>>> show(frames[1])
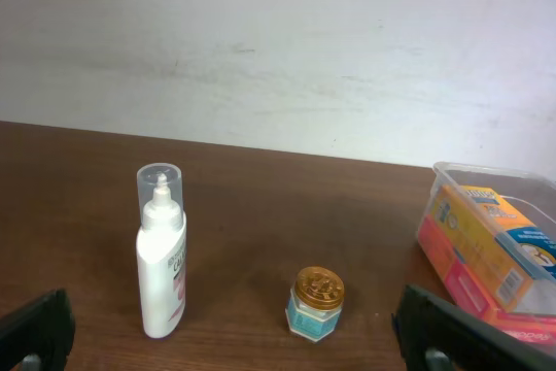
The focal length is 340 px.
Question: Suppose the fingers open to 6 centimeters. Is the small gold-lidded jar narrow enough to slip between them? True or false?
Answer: True.

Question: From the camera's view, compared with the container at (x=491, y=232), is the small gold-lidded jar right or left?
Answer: left

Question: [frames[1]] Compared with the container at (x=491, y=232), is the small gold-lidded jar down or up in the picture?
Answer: down

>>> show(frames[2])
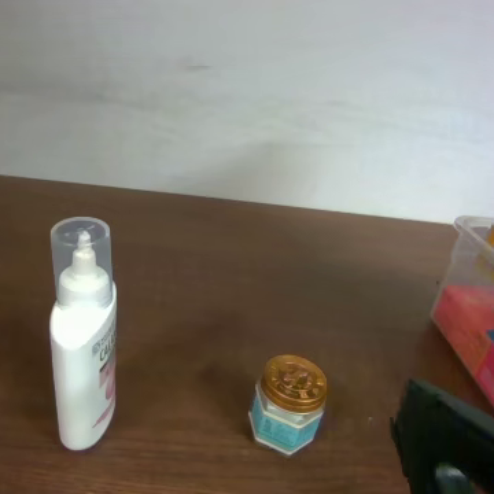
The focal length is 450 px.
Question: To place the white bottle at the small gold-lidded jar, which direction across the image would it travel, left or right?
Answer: right

